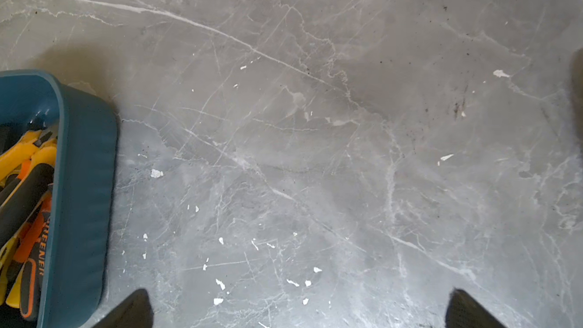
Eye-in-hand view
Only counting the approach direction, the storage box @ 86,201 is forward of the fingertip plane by 15.8 cm.
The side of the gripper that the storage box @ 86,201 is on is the left.
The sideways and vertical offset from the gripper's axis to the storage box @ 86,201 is 19.5 cm left and 8.4 cm down.
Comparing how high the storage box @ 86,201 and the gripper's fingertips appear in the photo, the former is higher.
